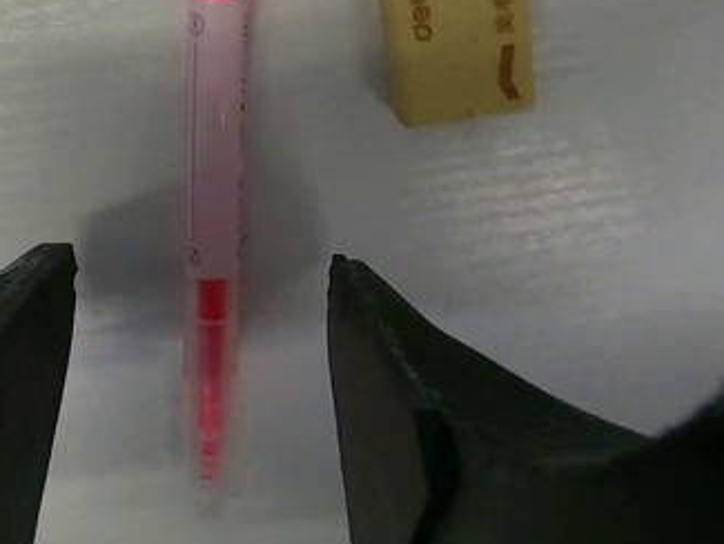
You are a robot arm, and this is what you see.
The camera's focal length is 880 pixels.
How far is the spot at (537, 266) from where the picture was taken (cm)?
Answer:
It's roughly 17cm from the lens.
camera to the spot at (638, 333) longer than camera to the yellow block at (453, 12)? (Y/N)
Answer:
Y
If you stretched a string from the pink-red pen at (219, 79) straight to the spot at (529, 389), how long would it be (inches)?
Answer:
Somewhere around 3in.
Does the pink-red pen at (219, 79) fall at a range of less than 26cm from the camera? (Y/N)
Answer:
Y
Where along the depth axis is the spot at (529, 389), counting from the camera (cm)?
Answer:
It's roughly 9cm from the lens.
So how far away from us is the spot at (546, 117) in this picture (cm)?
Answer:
About 16cm from the camera.
